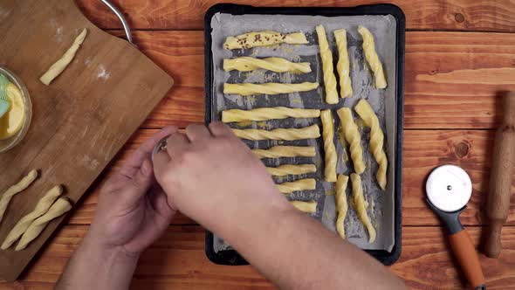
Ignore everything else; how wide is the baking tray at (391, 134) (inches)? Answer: 11.5 inches.
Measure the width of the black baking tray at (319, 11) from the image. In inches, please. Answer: 11.6 inches.
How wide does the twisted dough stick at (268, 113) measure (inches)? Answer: 0.7 inches.
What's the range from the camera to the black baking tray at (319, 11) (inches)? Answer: 36.1 inches.
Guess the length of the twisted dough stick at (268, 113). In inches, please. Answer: 5.7 inches.
